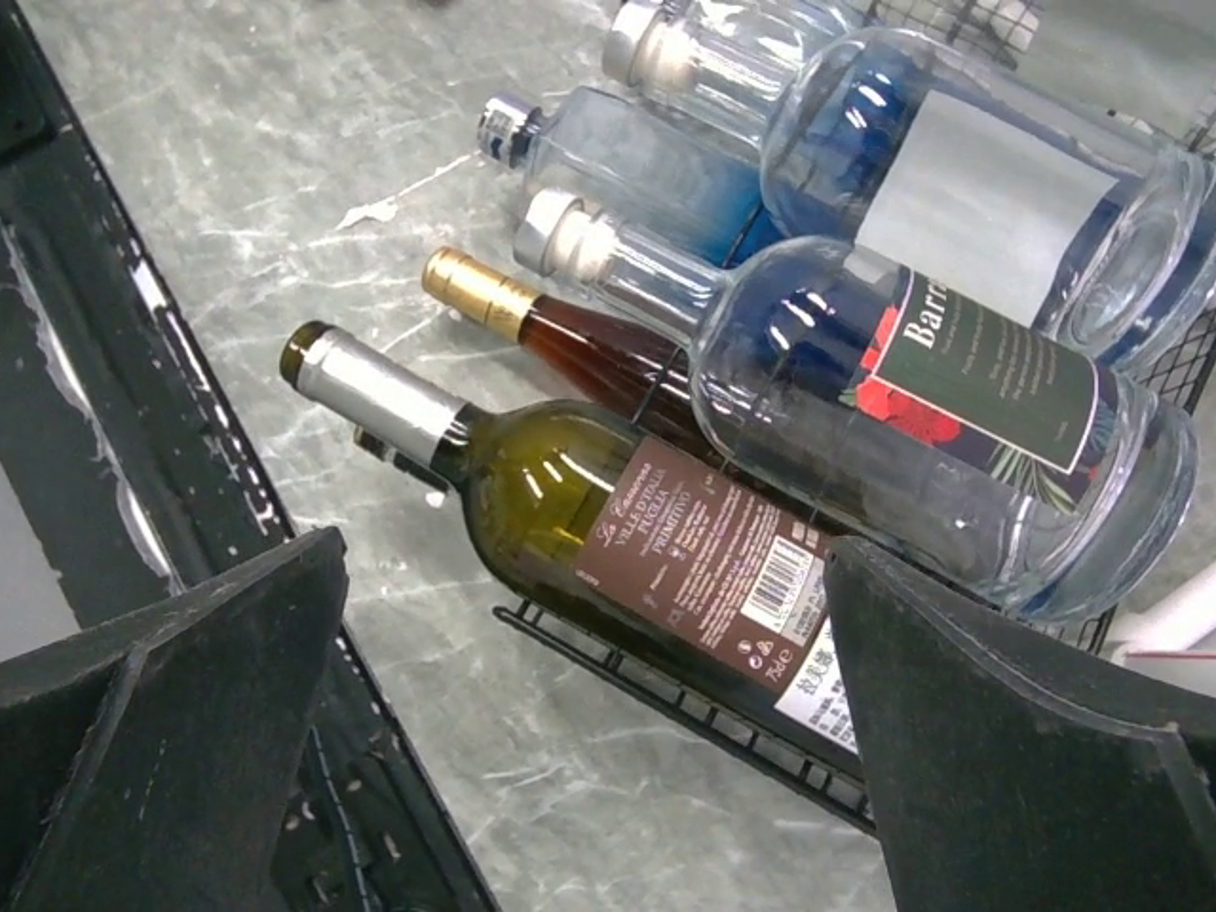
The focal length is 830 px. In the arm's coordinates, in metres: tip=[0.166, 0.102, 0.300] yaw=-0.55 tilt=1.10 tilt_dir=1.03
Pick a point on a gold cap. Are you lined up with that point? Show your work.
Gold cap: at (493, 299)
Where the gripper would land if lowered straight down: (597, 594)
Gap right in the picture ~ -0.058 m
Gap up in the picture ~ 0.157 m
Picture right, in the arm's axes = (cos(yaw), sin(yaw)) = (cos(-0.55), sin(-0.55)) = (0.853, -0.523)
Picture up, in the arm's axes = (-sin(yaw), cos(yaw)) = (0.523, 0.853)
Move = gap right * picture right + gap up * picture up = -0.058 * (0.853, -0.523) + 0.157 * (0.523, 0.853) = (0.033, 0.164) m
New position = tip + move = (0.166, 0.102) + (0.033, 0.164) = (0.199, 0.266) m
Distance to move = sqrt(0.033**2 + 0.164**2) = 0.167 m
Lined up (within 0.02 m)? 0.167 >= 0.02, so no
